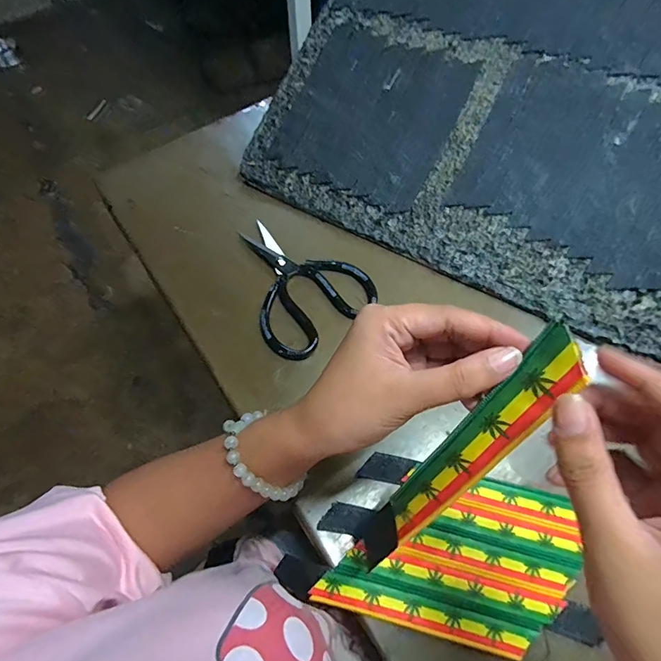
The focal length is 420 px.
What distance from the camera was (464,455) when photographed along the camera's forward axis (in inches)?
9.05

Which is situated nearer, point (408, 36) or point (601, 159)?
point (601, 159)

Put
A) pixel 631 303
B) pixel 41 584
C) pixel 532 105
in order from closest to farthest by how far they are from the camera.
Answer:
pixel 41 584 < pixel 631 303 < pixel 532 105

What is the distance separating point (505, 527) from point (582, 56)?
54.7cm

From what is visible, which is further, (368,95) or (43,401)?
(368,95)

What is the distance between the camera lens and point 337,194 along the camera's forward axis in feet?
1.74

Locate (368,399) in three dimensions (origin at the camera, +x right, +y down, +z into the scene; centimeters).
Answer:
(2.0, 3.5, 21.6)

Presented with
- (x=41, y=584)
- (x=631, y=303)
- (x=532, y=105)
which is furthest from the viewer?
(x=532, y=105)

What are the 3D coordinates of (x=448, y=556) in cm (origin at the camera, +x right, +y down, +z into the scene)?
(10.1, 19.3, 36.2)

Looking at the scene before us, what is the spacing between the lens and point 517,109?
51.6 cm

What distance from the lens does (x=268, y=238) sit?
1.702 ft

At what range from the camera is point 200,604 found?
0.744 ft

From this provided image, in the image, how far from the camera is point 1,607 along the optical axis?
0.20m

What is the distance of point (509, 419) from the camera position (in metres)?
0.21

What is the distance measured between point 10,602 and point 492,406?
0.26 meters

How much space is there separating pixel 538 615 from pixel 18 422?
1.704ft

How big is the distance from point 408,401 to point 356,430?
31 millimetres

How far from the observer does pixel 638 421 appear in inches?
7.23

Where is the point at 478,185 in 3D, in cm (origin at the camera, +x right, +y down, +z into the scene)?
(17.5, -17.1, 50.1)

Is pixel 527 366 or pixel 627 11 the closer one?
pixel 527 366

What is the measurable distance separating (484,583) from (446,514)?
0.06 m

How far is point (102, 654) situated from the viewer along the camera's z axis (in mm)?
189

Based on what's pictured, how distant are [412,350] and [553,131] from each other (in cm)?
42.1
